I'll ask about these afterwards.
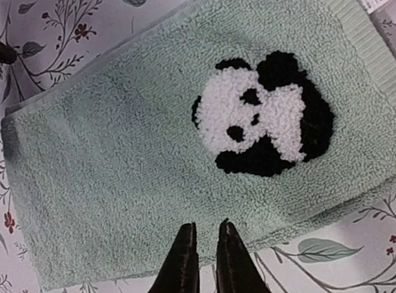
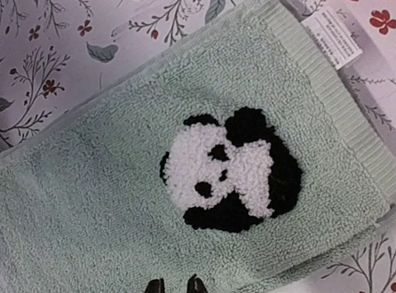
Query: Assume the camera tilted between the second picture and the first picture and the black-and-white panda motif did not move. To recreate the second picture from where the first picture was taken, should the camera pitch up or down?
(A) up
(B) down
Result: (A)
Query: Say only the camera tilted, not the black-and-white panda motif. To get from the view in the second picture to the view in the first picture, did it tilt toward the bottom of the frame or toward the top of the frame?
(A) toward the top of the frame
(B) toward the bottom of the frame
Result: (B)
